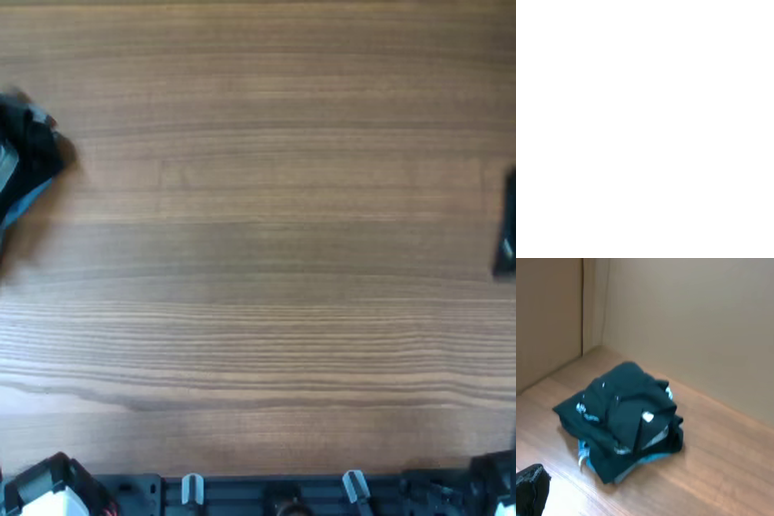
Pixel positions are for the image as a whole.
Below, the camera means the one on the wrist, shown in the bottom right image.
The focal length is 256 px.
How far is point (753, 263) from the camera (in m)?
0.645
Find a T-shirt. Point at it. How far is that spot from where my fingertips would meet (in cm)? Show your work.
Where the fingertips would meet: pixel (670, 477), depth ~ 9.5 cm
T-shirt: pixel (621, 405), depth ~ 60.1 cm
Forward = object depth - fingertip depth = 60.1 - 9.5 = 50.6 cm
Right of the fingertips ~ -11.9 cm
Down from the fingertips ~ 1.0 cm
Total distance = sqrt(forward**2 + right**2 + down**2) = sqrt(50.6**2 + (-11.9)**2 + 1.0**2) = 52.0 cm
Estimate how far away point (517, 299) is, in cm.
62.4
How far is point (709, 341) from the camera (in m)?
0.817
